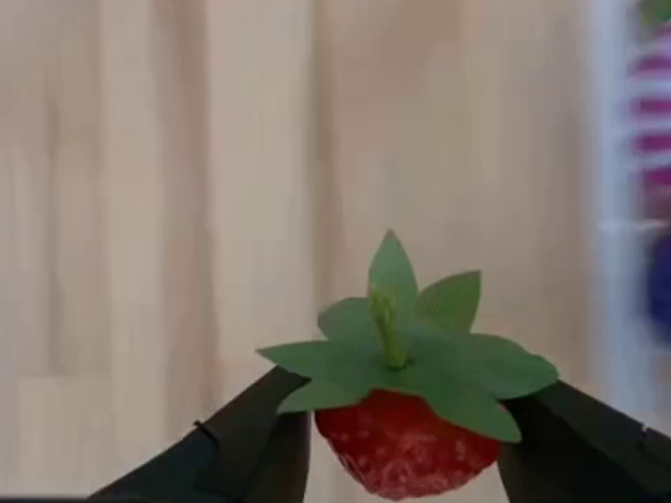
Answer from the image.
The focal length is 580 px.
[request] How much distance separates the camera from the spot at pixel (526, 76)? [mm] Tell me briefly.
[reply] The distance between the lens and the spot at pixel (526, 76) is 190 millimetres.
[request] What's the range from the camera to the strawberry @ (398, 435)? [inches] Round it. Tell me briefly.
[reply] The range from the camera to the strawberry @ (398, 435) is 3 inches.
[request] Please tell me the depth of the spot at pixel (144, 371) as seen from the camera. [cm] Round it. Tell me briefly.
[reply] The spot at pixel (144, 371) sits 22 centimetres from the camera.
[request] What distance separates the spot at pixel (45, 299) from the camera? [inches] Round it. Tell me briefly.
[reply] From where the picture was taken, the spot at pixel (45, 299) is about 9 inches away.
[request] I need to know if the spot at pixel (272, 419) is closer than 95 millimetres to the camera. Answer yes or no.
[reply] yes
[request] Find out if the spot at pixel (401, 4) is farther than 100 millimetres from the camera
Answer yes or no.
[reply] yes
